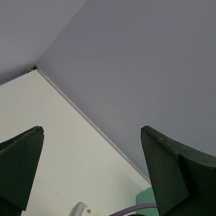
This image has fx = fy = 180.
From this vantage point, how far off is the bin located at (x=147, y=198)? approx. 0.70 meters
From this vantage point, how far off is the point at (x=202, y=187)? approx. 0.06 meters
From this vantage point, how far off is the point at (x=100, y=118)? approx. 0.86 meters
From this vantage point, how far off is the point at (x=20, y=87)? approx. 0.61 meters
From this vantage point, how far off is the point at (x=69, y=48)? approx. 0.74 meters
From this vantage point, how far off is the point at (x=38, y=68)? approx. 0.80 meters
